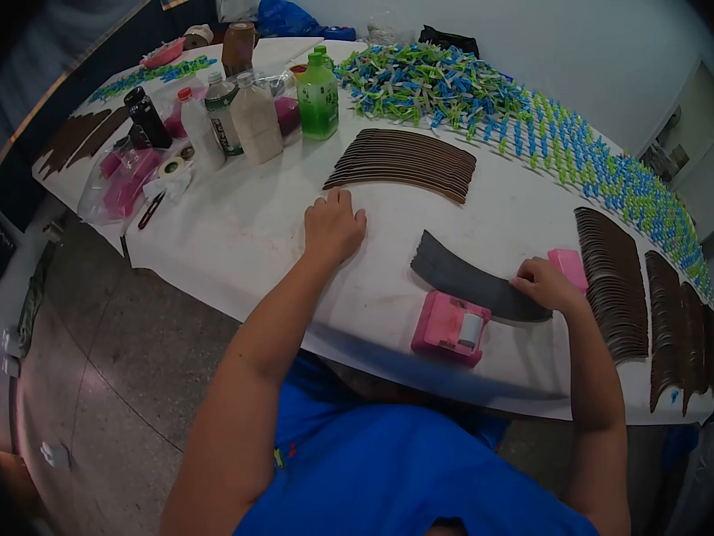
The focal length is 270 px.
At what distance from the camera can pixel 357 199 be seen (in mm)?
533

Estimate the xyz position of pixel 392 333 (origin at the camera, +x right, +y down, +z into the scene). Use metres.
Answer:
(0.056, 0.104, 0.425)

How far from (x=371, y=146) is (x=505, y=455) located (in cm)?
126.2

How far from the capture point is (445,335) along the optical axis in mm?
392

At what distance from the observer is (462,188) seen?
0.543 m

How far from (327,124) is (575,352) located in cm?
67.3

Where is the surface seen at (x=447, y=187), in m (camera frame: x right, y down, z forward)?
(0.192, -0.173, 0.542)

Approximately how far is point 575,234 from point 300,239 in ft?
2.105

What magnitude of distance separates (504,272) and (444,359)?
0.662 feet

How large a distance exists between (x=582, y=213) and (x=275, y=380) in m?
0.796

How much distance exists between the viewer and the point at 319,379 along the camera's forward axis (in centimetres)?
51.1

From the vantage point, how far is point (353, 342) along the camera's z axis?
16.99 inches

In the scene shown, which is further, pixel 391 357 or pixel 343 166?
pixel 343 166

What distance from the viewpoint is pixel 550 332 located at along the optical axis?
41.5cm

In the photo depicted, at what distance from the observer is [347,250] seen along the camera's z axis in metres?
0.451

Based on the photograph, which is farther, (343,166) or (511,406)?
(343,166)

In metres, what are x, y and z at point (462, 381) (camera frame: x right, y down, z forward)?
(0.176, 0.192, 0.409)

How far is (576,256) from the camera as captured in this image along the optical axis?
0.460 m

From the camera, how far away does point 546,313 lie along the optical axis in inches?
16.86

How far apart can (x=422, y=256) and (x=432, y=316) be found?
11.8cm
